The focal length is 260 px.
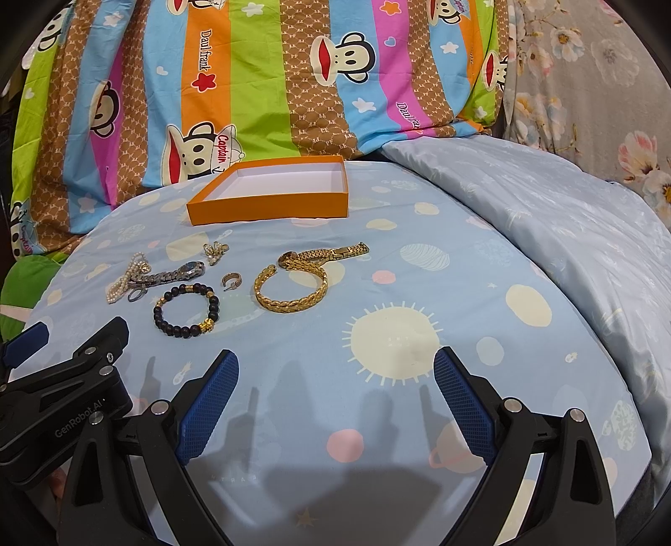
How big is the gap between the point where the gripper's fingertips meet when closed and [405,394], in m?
0.049

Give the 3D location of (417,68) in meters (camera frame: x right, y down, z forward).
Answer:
(0.256, -0.686, 0.590)

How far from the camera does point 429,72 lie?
0.604 metres

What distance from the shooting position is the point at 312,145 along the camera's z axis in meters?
0.548

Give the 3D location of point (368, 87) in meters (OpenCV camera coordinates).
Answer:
(0.088, -0.553, 0.579)

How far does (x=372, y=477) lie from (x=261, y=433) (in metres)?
0.064

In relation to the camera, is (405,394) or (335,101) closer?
(405,394)

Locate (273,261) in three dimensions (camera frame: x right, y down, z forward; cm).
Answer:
(-5.9, -2.0, 23.5)

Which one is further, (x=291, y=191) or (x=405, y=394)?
(x=291, y=191)

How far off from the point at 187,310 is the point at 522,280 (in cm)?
31.1

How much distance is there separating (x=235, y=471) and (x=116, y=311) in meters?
0.193

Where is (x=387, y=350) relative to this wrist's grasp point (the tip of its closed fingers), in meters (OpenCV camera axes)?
(0.031, 0.007, 0.033)

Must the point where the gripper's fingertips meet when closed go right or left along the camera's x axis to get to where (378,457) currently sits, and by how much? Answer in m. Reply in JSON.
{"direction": "right", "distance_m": 0.020}

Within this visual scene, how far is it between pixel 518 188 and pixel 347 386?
431 millimetres

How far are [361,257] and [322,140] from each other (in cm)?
42.6

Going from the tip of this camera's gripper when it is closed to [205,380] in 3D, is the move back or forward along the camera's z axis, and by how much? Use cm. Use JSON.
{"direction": "back", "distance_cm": 4.5}

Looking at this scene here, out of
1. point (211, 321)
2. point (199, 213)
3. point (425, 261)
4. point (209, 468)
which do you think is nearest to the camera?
point (209, 468)

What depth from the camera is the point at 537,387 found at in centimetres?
13.0

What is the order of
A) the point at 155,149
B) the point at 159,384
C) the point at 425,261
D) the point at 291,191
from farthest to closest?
the point at 155,149, the point at 291,191, the point at 425,261, the point at 159,384

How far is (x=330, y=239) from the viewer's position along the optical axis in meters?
0.262

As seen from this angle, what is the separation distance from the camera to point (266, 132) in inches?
21.35

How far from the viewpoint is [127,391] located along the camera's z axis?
4.97 inches

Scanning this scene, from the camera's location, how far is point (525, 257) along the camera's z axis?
246 millimetres

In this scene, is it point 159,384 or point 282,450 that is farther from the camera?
point 159,384

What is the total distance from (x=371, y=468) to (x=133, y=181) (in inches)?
28.77

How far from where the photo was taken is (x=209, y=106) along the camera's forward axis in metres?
0.477

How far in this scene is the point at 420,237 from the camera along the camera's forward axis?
10.52 inches
